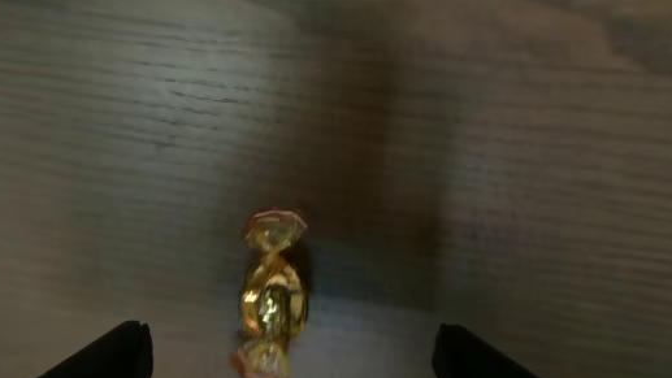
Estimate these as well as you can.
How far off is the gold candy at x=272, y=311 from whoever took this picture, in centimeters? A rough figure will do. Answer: 11 cm
